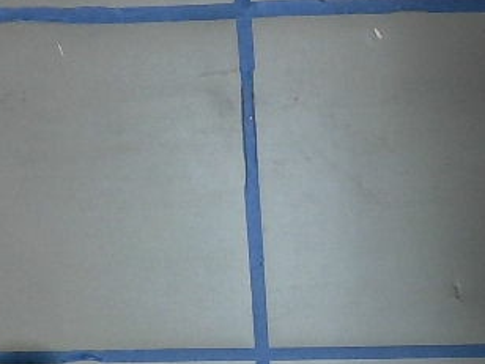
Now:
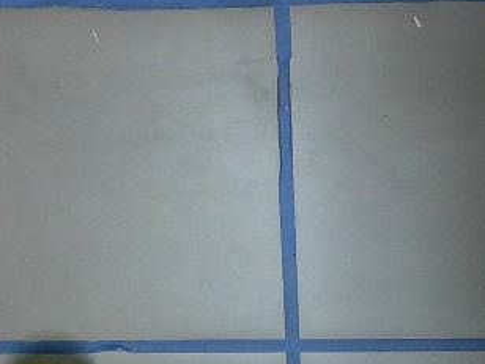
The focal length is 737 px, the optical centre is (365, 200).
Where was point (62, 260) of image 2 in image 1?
[32, 272]
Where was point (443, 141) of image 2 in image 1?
[406, 149]
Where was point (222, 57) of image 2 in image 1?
[187, 69]
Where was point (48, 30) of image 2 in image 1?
[14, 45]
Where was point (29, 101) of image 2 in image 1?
out of view
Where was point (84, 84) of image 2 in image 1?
[51, 97]
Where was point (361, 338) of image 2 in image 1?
[329, 345]
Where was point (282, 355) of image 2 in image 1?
[252, 363]
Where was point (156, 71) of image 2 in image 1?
[122, 84]
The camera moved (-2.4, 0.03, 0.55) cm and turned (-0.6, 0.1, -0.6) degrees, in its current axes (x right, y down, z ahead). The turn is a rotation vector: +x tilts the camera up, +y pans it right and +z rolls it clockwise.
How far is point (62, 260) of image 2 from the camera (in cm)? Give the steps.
Same point in image 1: (32, 272)
Lens distortion: small
Corrected for the turn = (32, 272) rotated by (0.6, -0.1, 0.6) degrees = (30, 261)
Disparity in x = 30 - 62 = -32 px
Pixels from centre = 30 - 365 = -335 px
Depth = (focal length × move right - pixels from centre × move ahead) / disparity = (737 × (-2.4) - (-335) × 0.55) / (-32) = (-1768.8 - (-184.25)) / (-32) = -1584.55 / (-32) = 49.5 cm
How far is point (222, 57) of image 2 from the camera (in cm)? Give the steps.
Same point in image 1: (187, 69)
Lens distortion: small
Corrected for the turn = (187, 69) rotated by (0.6, -0.1, 0.6) degrees = (187, 59)
Disparity in x = 187 - 222 = -35 px
Pixels from centre = 187 - 365 = -178 px
Depth = (focal length × move right - pixels from centre × move ahead) / disparity = (737 × (-2.4) - (-178) × 0.55) / (-35) = (-1768.8 - (-97.9)) / (-35) = -1670.9 / (-35) = 47.7 cm
